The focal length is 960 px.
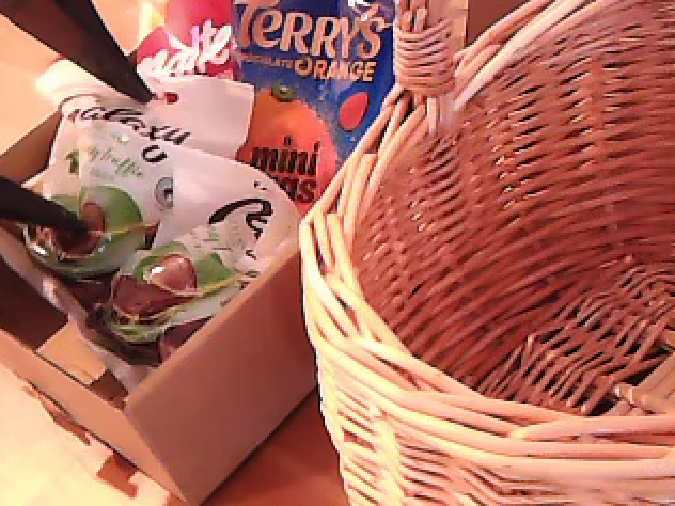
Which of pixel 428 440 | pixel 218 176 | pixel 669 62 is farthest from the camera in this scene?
pixel 218 176

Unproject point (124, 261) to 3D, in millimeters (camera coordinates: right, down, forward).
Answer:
(-94, 4, 422)

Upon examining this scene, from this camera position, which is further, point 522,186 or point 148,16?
point 148,16

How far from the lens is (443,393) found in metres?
0.220

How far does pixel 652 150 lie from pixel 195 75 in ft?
0.688

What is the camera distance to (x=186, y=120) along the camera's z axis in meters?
0.454

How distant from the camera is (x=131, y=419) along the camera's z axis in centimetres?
32.2

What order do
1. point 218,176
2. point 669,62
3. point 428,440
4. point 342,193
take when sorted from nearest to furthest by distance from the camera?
point 428,440, point 342,193, point 669,62, point 218,176

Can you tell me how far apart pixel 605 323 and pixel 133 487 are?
0.652 feet

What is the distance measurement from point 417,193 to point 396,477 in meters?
0.107

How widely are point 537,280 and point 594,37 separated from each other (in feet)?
0.312

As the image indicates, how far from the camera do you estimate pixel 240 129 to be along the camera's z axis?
451mm

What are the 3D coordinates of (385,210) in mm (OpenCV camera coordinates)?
(15, -13, 311)

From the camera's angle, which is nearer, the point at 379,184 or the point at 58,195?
the point at 379,184

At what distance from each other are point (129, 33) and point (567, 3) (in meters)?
0.424

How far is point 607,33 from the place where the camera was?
335 millimetres

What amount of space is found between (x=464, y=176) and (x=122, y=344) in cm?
16.2

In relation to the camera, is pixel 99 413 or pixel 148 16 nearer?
pixel 99 413

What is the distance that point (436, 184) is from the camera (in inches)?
12.87

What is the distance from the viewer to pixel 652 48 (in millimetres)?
343

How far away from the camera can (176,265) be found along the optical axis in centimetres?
39.6

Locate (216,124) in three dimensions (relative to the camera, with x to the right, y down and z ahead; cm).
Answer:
(-5.6, -5.9, 45.2)

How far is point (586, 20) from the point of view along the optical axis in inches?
12.91
